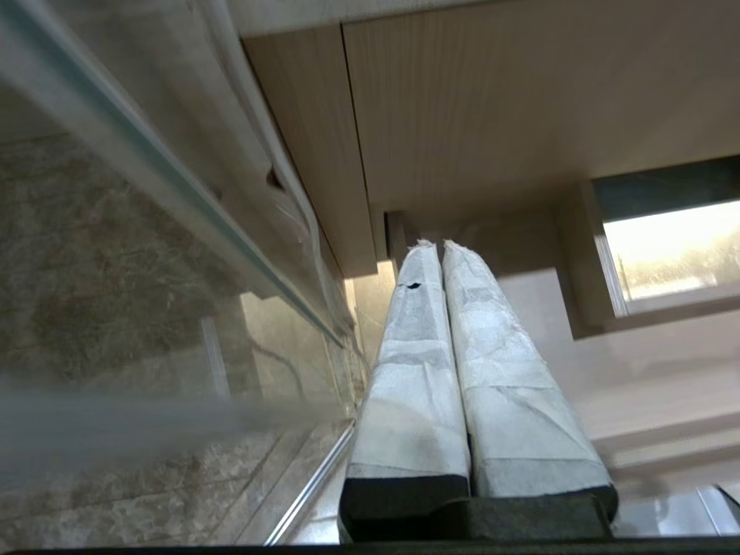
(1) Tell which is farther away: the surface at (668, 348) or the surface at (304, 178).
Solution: the surface at (668, 348)
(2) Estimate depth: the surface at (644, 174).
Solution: 32.8 inches
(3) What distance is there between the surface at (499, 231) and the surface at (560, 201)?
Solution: 4.0 inches
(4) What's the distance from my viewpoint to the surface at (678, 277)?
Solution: 30.8 inches
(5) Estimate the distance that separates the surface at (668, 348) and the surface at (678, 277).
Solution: 4.9 inches
